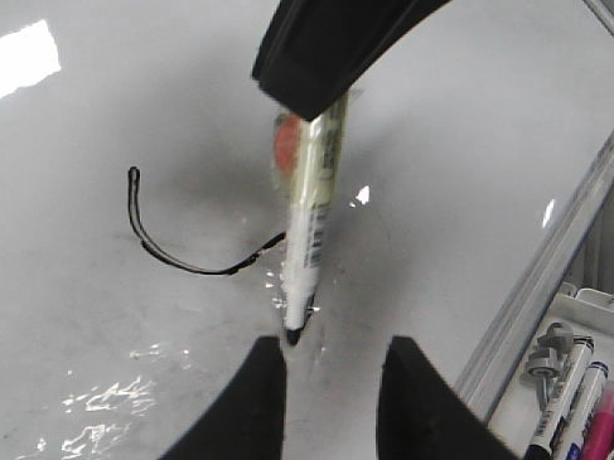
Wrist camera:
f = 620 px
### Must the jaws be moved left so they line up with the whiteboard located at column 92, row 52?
yes

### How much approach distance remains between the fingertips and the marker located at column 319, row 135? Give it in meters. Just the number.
0.099

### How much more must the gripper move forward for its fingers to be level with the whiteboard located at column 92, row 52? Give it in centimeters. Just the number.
15.4

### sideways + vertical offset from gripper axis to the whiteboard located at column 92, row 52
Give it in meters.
0.091 left, then 0.042 up

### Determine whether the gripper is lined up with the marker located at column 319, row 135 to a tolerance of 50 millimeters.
yes

